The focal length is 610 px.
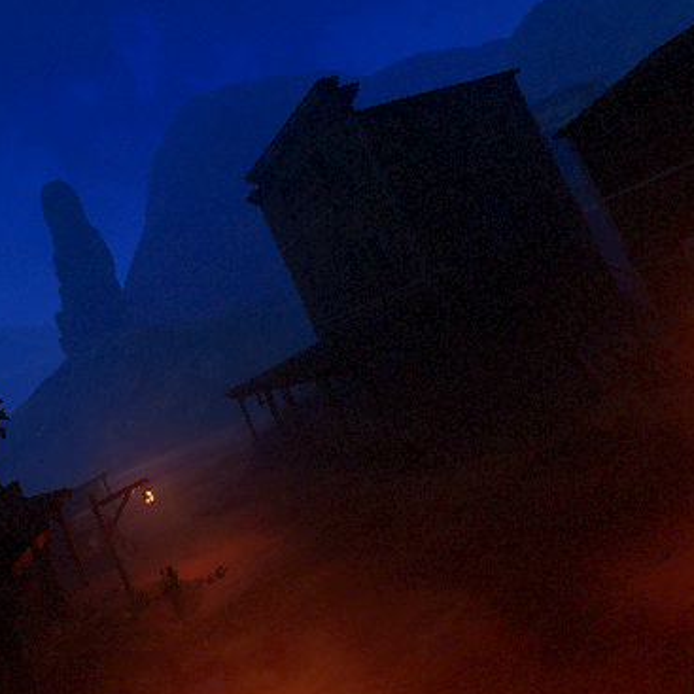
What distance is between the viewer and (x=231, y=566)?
701 inches

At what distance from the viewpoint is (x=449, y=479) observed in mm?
16873

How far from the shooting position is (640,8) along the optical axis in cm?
7427

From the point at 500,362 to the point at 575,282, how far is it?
13.6 ft

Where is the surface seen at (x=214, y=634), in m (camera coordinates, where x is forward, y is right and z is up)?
(14.02, -2.90, -6.06)

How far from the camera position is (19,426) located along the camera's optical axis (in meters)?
77.9

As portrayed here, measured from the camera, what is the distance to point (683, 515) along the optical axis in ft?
34.6

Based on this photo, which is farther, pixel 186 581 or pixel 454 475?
pixel 186 581

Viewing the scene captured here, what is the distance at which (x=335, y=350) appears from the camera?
22601 millimetres

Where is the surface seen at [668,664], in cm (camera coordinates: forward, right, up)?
(780, 367, -355)

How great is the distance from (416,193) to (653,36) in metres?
71.1

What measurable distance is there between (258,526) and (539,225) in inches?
579

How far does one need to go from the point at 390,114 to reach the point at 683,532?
15.7 meters

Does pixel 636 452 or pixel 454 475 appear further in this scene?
pixel 454 475

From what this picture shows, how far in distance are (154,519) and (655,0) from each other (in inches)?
3279

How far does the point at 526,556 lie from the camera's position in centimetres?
1143

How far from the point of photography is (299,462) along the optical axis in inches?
1041

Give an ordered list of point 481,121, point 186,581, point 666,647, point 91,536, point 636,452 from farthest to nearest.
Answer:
point 91,536
point 481,121
point 186,581
point 636,452
point 666,647

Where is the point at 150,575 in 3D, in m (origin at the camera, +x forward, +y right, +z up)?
(20.42, -6.36, -7.15)

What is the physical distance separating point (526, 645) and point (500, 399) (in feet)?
40.7

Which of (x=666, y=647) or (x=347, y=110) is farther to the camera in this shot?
(x=347, y=110)

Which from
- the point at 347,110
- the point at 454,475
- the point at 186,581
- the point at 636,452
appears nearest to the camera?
the point at 636,452

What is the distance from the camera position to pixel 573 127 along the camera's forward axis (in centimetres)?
1552
